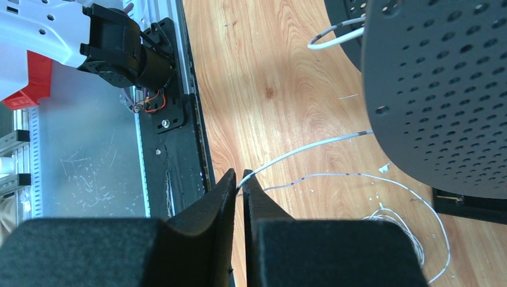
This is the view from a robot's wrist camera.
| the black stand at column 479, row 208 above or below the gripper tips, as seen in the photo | below |
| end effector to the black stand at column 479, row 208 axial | 9 mm |
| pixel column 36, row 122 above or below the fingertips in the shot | above |
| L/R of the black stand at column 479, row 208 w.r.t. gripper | right |
